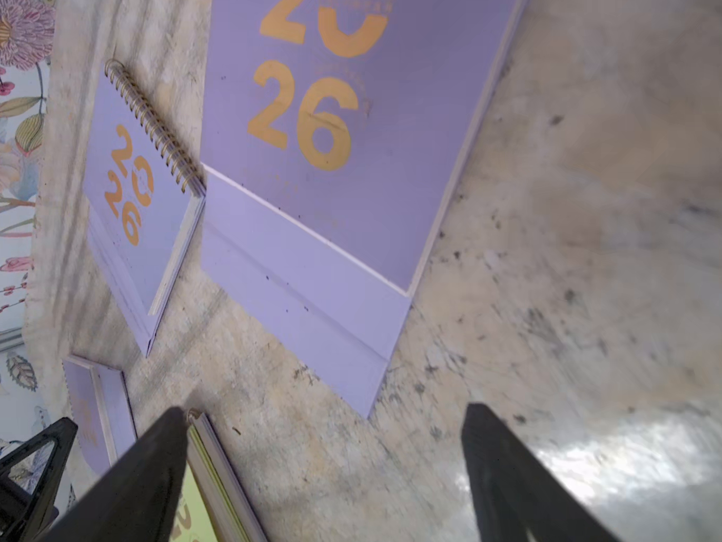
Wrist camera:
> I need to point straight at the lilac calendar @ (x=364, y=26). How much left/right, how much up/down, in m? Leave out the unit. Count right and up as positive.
[0.016, 0.093]
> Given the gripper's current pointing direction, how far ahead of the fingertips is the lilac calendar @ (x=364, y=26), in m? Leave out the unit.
0.093
